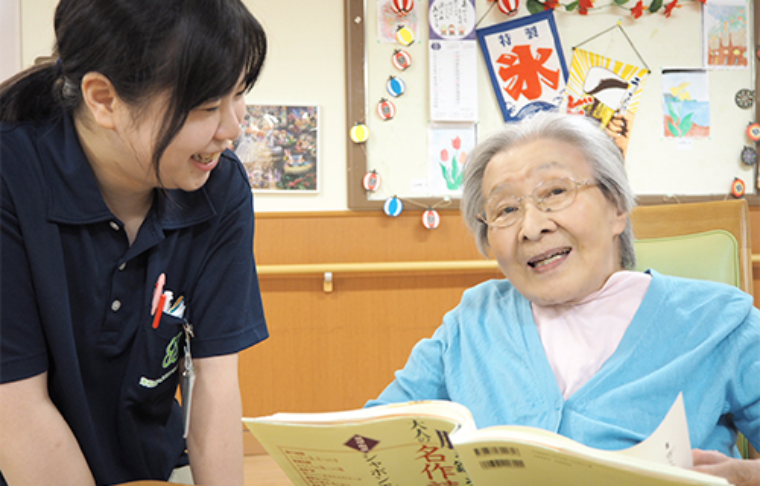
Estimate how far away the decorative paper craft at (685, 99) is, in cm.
316.0
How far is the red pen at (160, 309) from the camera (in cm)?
107.4
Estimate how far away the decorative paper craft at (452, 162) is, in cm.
306.4
